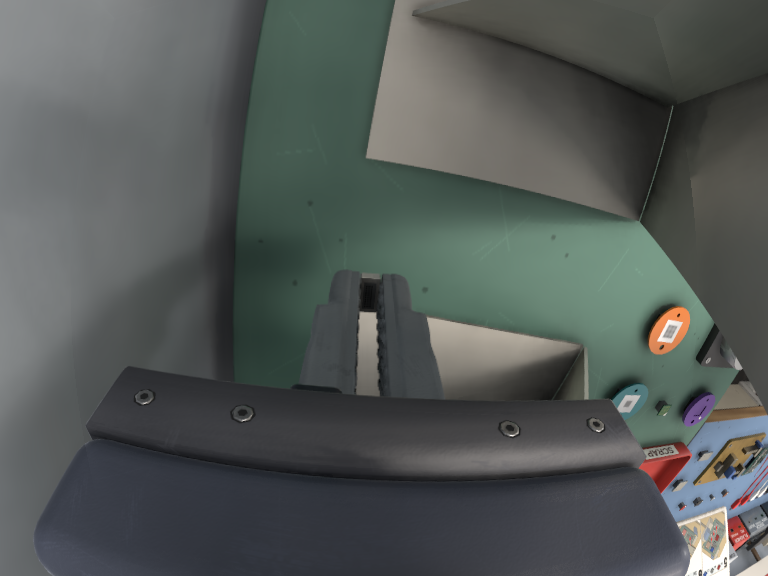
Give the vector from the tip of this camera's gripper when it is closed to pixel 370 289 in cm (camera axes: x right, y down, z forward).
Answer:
(0.1, -0.2, -0.4)

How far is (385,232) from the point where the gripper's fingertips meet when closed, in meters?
0.079

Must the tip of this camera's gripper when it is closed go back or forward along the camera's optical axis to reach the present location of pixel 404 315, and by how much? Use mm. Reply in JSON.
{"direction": "back", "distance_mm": 34}

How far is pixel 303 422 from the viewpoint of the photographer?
0.068 meters

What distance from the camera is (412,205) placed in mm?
227

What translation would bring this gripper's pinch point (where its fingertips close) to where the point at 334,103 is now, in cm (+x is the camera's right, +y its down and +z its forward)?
(-2.0, -10.1, 3.4)

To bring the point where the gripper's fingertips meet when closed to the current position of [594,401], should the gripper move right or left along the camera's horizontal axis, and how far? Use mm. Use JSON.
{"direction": "right", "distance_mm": 54}

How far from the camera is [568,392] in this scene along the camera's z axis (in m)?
0.264

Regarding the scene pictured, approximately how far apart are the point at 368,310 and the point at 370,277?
0.048ft

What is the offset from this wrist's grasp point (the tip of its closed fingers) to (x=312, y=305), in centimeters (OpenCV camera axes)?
(-4.0, 0.9, 9.0)

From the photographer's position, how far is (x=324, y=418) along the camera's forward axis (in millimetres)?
70

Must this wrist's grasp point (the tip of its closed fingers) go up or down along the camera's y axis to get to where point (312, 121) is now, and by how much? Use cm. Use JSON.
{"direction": "up", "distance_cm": 9.3}

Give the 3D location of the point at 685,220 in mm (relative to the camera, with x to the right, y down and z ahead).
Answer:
(137, -31, 144)

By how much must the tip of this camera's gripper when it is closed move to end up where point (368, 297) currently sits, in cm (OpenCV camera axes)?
(0.0, 0.2, -0.3)

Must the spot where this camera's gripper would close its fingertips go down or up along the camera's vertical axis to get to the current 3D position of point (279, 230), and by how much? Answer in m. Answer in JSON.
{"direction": "up", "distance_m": 0.036}

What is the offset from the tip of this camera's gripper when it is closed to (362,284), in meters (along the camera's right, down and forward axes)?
(-0.002, -0.004, -0.005)

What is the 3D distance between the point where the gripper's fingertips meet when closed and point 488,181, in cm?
11.0

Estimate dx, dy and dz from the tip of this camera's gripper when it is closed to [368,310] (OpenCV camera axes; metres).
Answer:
(0.000, 0.007, 0.000)
